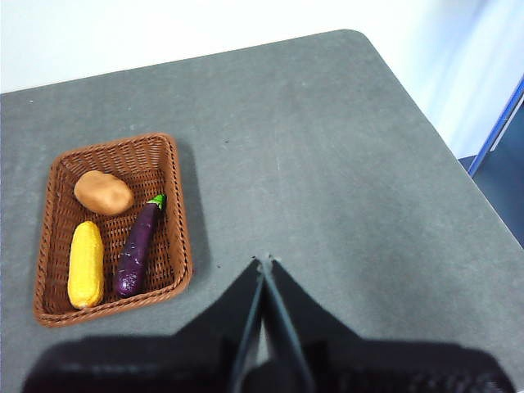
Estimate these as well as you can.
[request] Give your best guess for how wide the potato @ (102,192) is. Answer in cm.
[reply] Best guess: 5.9 centimeters.
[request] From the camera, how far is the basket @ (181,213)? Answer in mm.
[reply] 512 millimeters from the camera.
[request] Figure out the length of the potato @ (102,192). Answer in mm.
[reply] It's about 84 millimeters long.
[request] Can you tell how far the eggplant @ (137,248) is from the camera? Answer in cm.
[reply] 49.4 centimeters, roughly.
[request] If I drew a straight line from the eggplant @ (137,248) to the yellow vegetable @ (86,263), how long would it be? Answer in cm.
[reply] About 6.6 centimeters apart.
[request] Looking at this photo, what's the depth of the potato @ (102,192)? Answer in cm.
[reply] That's 52.5 centimeters.
